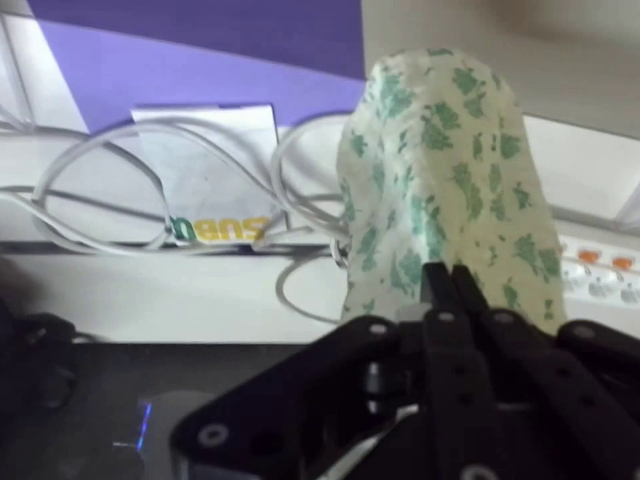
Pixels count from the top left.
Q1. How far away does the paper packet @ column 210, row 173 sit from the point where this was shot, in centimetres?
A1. The paper packet @ column 210, row 173 sits about 48 cm away.

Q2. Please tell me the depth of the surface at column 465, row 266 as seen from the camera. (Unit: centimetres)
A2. The surface at column 465, row 266 sits about 16 cm away.

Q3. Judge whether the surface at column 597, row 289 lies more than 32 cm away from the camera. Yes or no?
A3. yes

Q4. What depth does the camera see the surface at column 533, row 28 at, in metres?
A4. Around 0.39 m.

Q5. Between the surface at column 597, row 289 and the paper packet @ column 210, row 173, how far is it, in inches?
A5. The distance is about 17 in.

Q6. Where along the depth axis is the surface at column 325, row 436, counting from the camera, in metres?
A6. About 0.10 m from the camera.

